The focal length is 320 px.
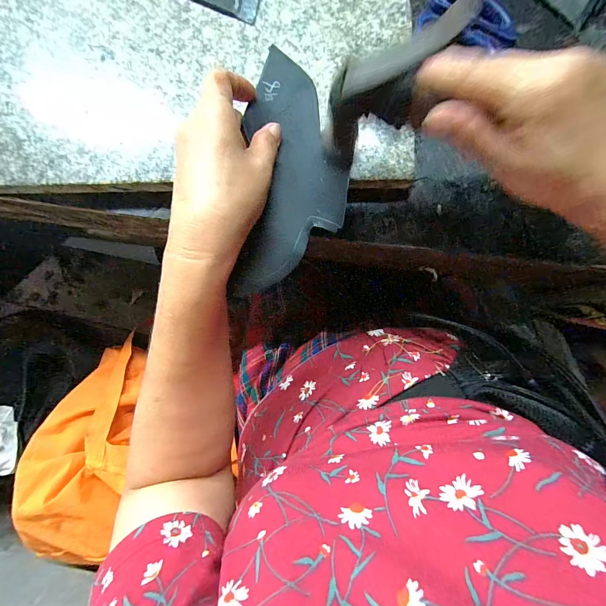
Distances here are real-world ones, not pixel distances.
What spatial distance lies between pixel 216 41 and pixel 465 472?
1.240 feet

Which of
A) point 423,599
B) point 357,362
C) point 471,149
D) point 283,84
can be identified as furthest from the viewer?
point 357,362

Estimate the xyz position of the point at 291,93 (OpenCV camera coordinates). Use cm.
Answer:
(-0.9, -17.1, 26.1)

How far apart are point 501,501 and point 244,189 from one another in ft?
0.775

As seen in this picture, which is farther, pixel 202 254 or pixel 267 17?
pixel 267 17

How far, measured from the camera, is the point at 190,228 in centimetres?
19.6

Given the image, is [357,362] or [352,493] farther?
[357,362]

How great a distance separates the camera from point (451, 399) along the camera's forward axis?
28.0 centimetres

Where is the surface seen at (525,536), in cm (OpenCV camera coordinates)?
(11.3, 11.9, 16.3)

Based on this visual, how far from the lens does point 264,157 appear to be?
216 millimetres

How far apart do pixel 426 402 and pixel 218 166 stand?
0.246 m

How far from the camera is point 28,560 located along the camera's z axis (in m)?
0.461

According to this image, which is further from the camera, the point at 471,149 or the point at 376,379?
the point at 376,379

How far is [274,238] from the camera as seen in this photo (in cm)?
25.2

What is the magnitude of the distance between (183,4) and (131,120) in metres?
0.110

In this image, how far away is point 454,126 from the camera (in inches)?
7.44

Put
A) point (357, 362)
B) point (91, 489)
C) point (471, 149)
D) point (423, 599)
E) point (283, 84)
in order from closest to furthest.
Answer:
1. point (423, 599)
2. point (471, 149)
3. point (283, 84)
4. point (357, 362)
5. point (91, 489)

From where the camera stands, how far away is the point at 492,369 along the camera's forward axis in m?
0.298

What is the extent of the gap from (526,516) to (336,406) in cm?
15.6

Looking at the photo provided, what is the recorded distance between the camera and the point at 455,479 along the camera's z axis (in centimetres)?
19.6

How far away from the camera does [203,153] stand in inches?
7.72

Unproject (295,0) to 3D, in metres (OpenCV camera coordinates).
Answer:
(-0.006, -0.257, 0.271)

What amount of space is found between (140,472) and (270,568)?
0.428 feet
